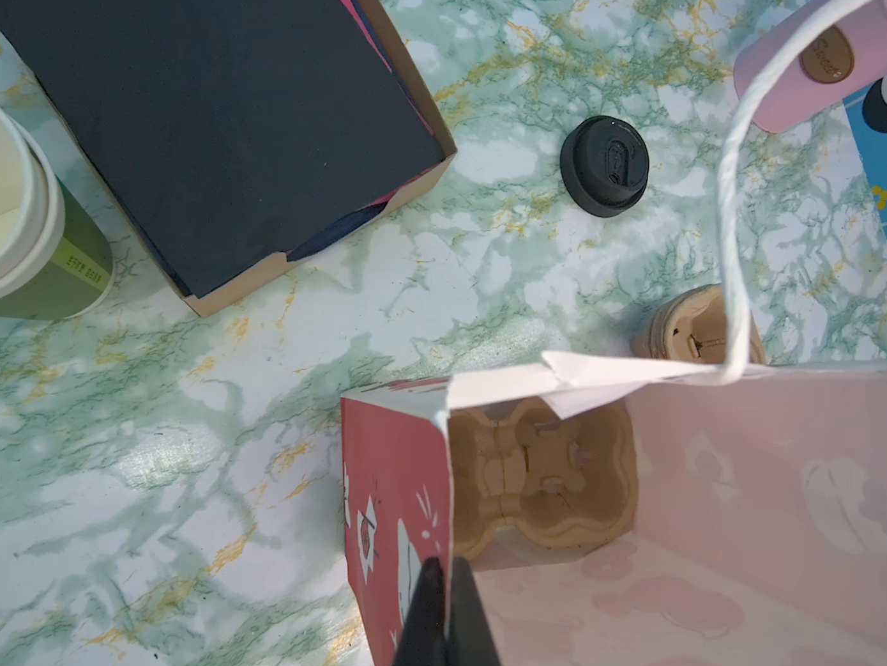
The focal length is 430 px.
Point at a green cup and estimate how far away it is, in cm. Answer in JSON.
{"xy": [75, 263], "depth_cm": 22.1}
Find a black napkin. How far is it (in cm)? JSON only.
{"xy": [213, 110], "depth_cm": 27.2}
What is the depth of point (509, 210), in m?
0.39
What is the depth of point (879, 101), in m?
0.60
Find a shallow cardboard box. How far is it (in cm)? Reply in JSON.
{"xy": [437, 170], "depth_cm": 32.9}
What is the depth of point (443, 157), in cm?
32.4
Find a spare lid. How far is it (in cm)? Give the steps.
Location: (605, 165)
Edges: (578, 124), (632, 207)
Apparent size = sqrt((632 - 578)^2 + (207 - 124)^2) = 99 px
Physical size: about 8.9 cm
Distance = focal length * physical size / apparent size = 430 * 8.9 / 99 = 38.7 cm
